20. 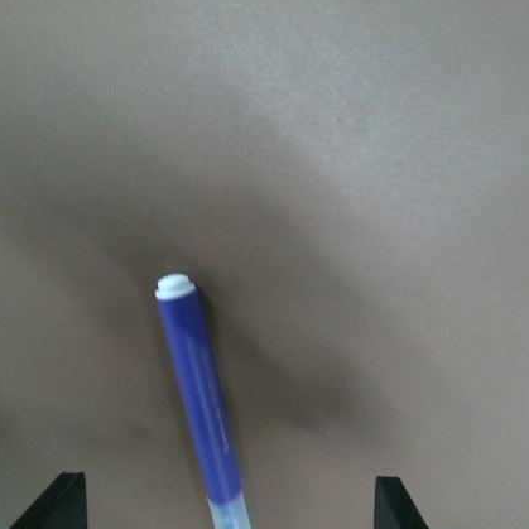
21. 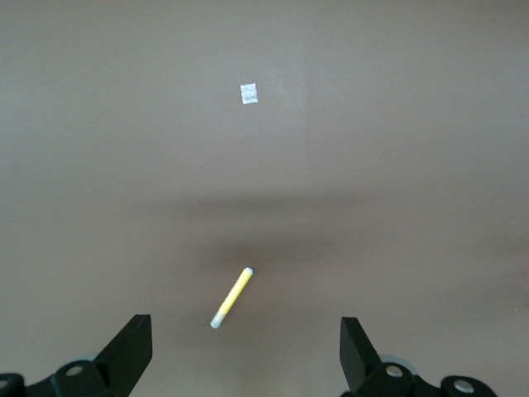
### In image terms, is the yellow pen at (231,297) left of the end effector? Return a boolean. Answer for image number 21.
true

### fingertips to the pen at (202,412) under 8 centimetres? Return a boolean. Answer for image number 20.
true

